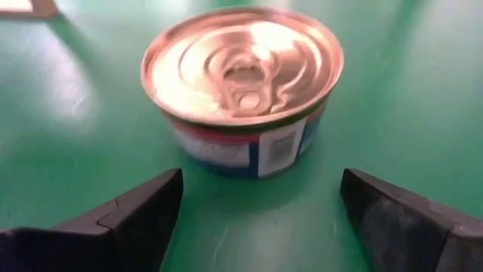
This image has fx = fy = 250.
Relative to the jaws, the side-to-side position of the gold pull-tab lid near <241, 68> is 1 cm to the left.
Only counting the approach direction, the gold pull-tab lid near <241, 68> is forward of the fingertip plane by 1 cm.
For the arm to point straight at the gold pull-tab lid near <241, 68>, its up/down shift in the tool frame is 5 cm up.
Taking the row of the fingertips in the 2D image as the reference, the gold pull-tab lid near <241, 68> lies above it.
